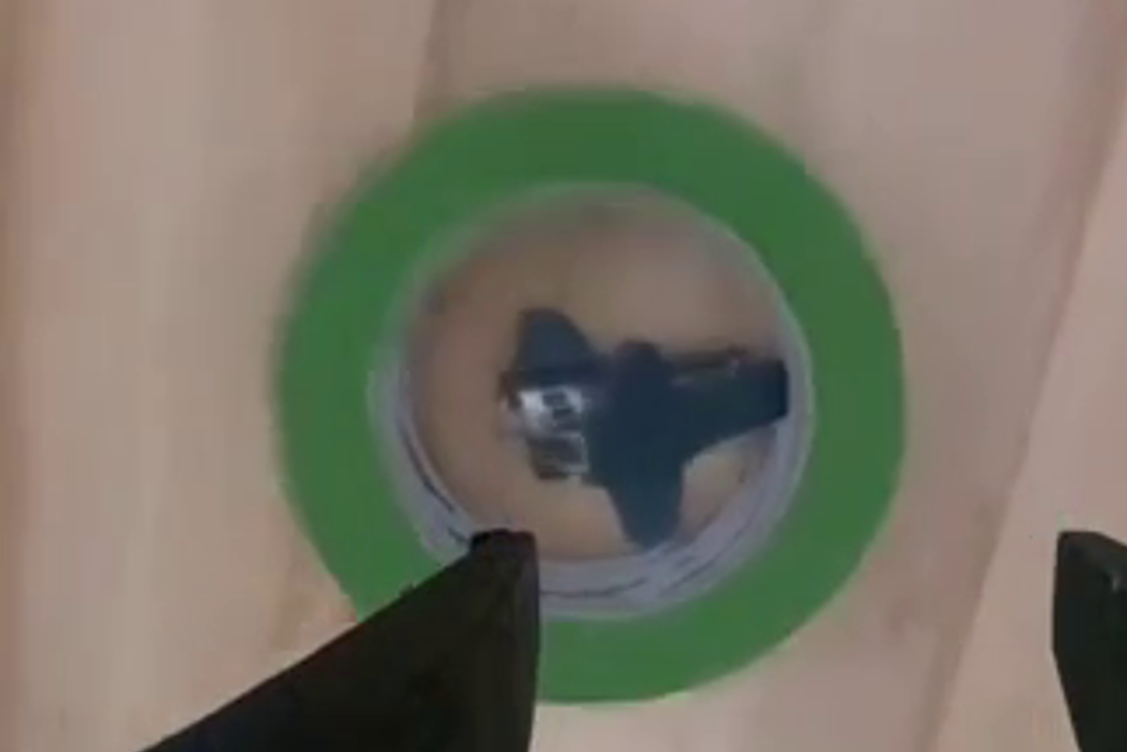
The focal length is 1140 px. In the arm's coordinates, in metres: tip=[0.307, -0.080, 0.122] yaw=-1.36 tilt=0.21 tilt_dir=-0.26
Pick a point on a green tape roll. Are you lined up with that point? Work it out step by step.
Green tape roll: pixel (603, 138)
Going straight down, the gripper lands at: (710, 416)
Error right in the image ≈ -0.018 m
Error up in the image ≈ 0.049 m
Image right, in the arm's axes = (cos(yaw), sin(yaw)) = (cos(-1.36), sin(-1.36)) = (0.209, -0.978)
Image up, in the arm's axes = (-sin(yaw), cos(yaw)) = (0.978, 0.209)
Move = error right * image right + error up * image up = -0.018 * (0.209, -0.978) + 0.049 * (0.978, 0.209) = (0.044, 0.028) m
New position = tip + move = (0.307, -0.080) + (0.044, 0.028) = (0.351, -0.052) m
Length of the move = sqrt(0.044^2 + 0.028^2) = 0.052 m
Lined up (within 0.02 m)? 0.052 >= 0.02, so no
